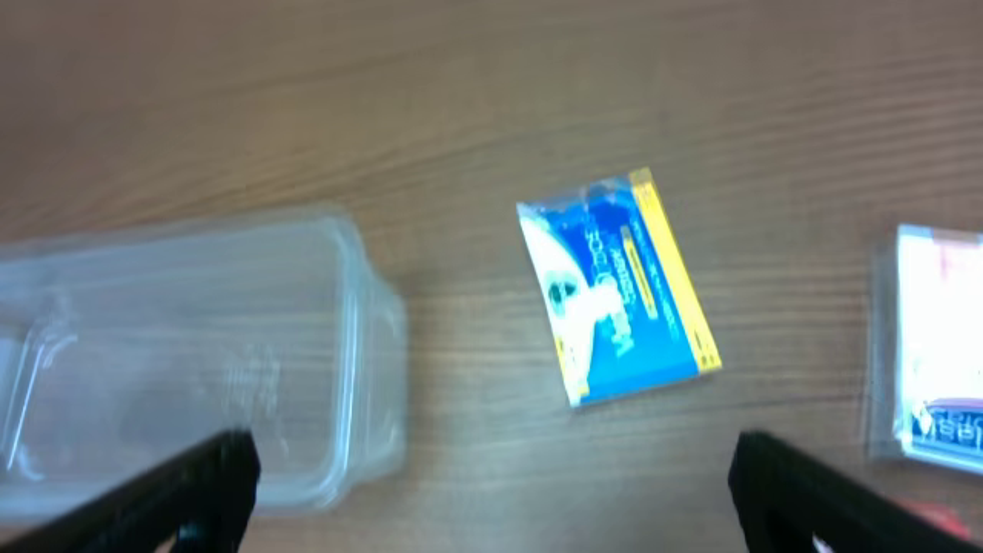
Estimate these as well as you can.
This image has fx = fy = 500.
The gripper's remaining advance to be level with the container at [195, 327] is 9.3 inches.
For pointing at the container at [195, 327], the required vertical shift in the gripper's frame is down.
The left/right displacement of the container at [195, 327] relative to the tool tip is 8.3 inches to the left.
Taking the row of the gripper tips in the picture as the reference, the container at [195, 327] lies above it.
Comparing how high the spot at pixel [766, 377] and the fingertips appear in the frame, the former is higher.
